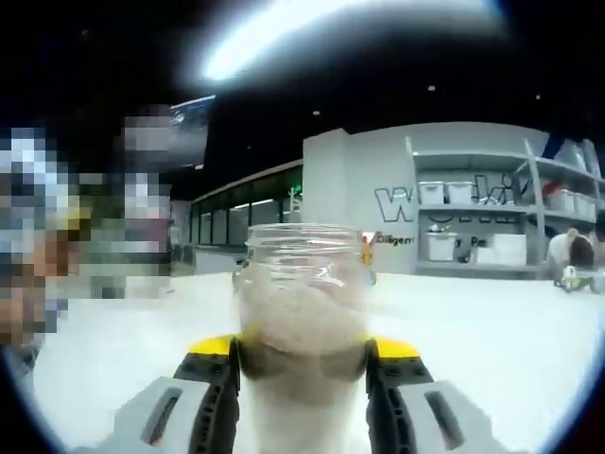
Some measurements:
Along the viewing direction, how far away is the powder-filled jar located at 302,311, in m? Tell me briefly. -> The depth is 0.08 meters.
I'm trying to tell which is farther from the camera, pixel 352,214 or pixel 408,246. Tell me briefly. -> Pixel 352,214 sits farther back.
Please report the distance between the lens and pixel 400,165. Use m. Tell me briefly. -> 2.27 meters from the camera.
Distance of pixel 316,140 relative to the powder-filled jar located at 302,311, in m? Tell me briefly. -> That's roughly 3.16 meters.
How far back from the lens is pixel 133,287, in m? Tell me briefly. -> Close to 0.48 meters.
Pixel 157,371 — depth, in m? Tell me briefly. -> It's about 0.16 meters away.
